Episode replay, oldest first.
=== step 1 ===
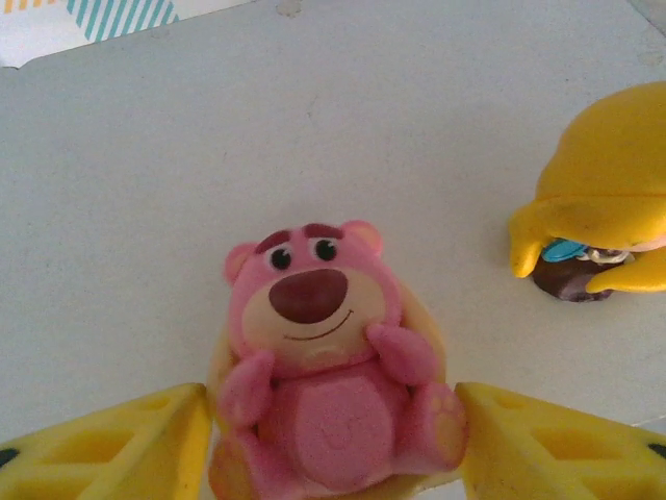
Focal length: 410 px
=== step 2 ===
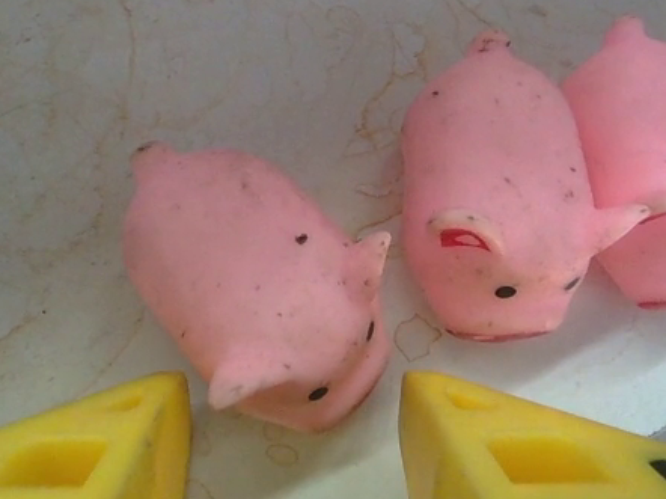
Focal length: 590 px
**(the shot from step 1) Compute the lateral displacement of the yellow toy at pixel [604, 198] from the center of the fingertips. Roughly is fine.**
My estimate is 0.05 m to the right.

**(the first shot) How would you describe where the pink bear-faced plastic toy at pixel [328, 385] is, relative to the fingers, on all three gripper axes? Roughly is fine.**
The pink bear-faced plastic toy at pixel [328, 385] is 0.00 m to the left, 0.02 m up and 0.01 m back.

